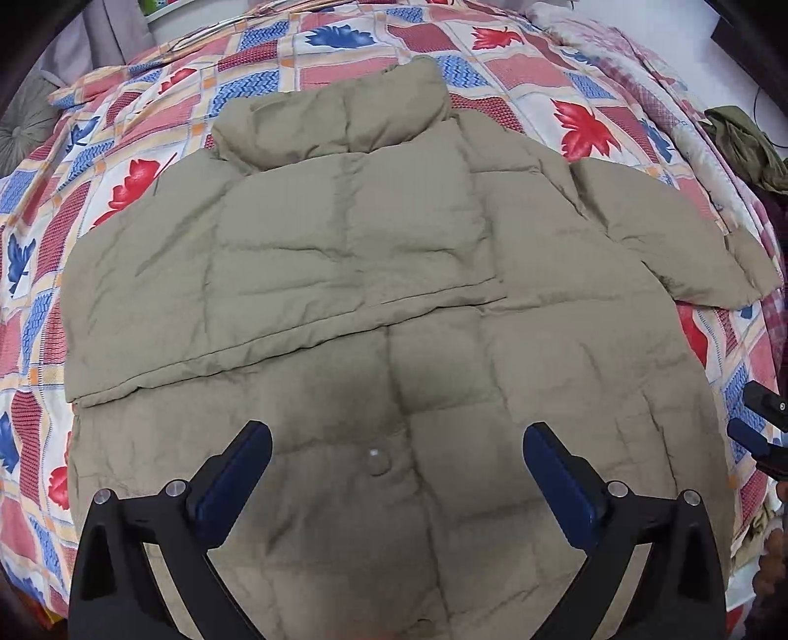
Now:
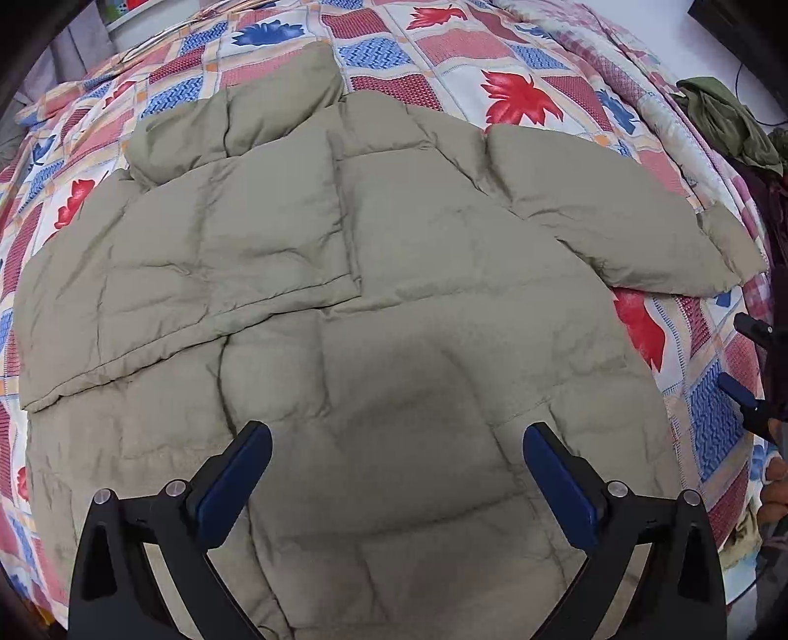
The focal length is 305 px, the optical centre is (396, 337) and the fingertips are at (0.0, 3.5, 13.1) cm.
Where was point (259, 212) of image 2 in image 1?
[410, 210]
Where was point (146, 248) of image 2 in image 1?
[271, 230]
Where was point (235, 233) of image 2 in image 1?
[385, 226]
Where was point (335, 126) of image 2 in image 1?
[459, 141]
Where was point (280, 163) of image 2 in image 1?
[420, 167]
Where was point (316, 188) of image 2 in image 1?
[461, 197]
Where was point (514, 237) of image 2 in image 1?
[613, 257]
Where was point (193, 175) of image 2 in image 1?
[315, 163]
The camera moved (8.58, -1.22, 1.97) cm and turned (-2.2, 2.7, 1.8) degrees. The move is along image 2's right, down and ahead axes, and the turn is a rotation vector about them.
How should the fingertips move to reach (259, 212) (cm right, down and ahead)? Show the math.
Match in image 1: (410, 210)
Lens distortion: too large to triangulate
Depth ~ 17.1 cm
Right of the camera ~ -8.9 cm
Down from the camera ~ -8.1 cm
Offset = (right, down, depth) - fingertips = (-8.9, -8.1, 17.1) - (0.0, 3.5, 13.1) = (-8.9, -11.6, 4.0) cm
Would the fingertips close on that exact spot? no
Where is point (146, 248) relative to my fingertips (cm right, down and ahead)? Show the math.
Match in image 1: (271, 230)
Lens distortion: too large to triangulate
Depth ~ 15.7 cm
Right of the camera ~ -18.0 cm
Down from the camera ~ -6.4 cm
Offset = (right, down, depth) - fingertips = (-18.0, -6.4, 15.7) - (0.0, 3.5, 13.1) = (-18.0, -9.9, 2.6) cm
Would the fingertips close on that exact spot? no
